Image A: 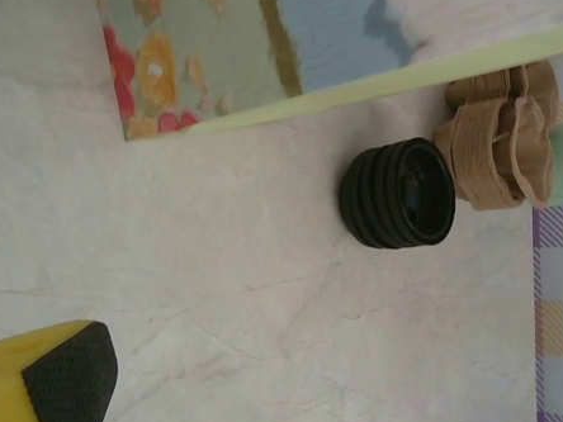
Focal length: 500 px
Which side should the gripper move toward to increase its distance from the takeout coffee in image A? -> left
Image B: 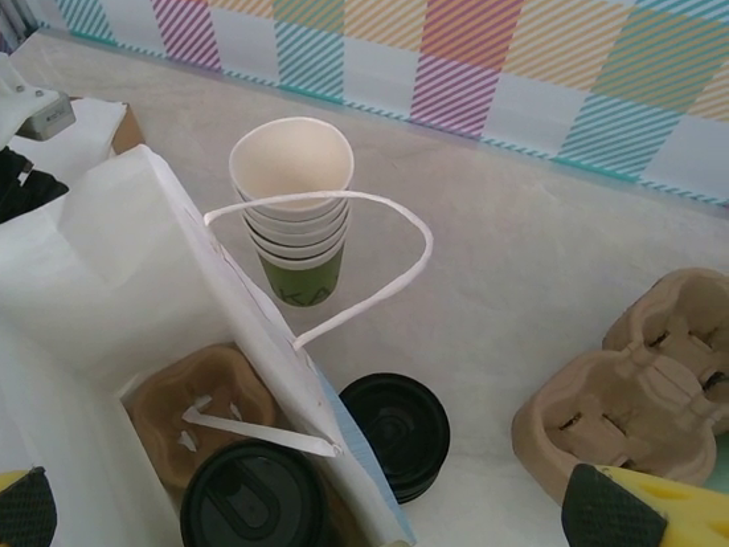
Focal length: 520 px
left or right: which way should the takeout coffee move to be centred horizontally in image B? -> right
